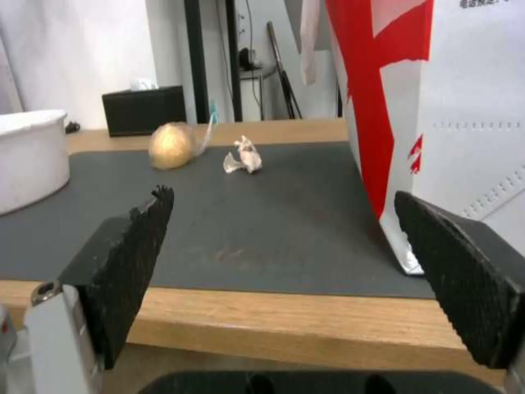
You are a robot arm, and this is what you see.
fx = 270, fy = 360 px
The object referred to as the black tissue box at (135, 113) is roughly 22.6 cm long.
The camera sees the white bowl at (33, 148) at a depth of 39.8 cm.
